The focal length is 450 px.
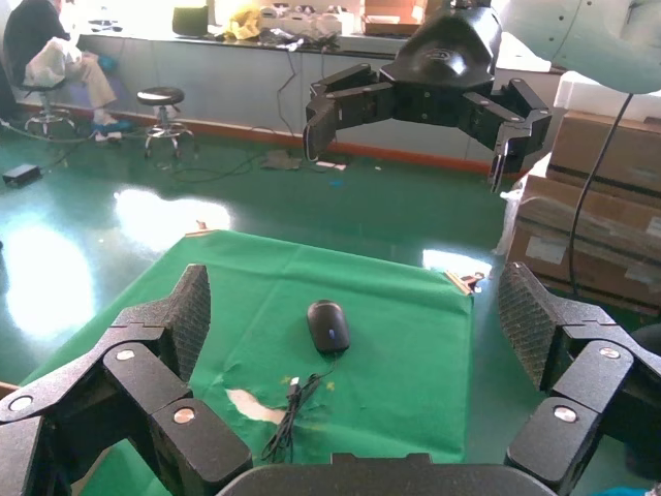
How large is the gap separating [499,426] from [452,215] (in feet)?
4.467

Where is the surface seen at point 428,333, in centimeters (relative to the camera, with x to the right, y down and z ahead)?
(15.3, 13.4, 70.4)

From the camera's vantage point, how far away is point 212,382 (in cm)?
60.5

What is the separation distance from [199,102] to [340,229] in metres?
1.807

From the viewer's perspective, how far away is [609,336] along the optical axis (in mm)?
113

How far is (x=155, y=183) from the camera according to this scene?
8.990ft

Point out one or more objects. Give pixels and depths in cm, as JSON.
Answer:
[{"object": "mouse", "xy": [328, 327], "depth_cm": 67.0}]

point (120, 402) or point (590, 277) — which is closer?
point (120, 402)

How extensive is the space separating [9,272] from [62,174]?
1037 millimetres

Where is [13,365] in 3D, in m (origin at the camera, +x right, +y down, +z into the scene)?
(-1.101, 0.408, 1.537)

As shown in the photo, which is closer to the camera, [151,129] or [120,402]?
[120,402]

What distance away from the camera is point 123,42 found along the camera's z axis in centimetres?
335.7

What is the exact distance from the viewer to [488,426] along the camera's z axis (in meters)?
1.417

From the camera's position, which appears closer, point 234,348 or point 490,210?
point 234,348

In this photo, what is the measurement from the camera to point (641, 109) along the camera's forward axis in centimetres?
164.4

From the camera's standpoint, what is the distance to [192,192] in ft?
8.724

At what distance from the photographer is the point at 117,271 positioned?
79.00 inches

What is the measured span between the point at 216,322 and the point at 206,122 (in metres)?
3.106
